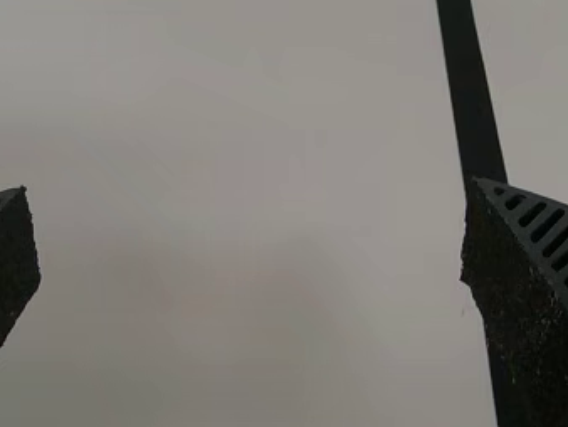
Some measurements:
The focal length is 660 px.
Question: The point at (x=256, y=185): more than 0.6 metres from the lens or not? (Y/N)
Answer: N.

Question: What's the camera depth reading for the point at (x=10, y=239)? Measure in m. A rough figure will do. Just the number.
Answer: 0.11

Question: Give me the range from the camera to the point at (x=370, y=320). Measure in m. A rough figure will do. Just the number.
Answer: 0.31

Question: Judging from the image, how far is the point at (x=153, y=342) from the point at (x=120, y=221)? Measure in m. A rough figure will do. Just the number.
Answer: 0.08

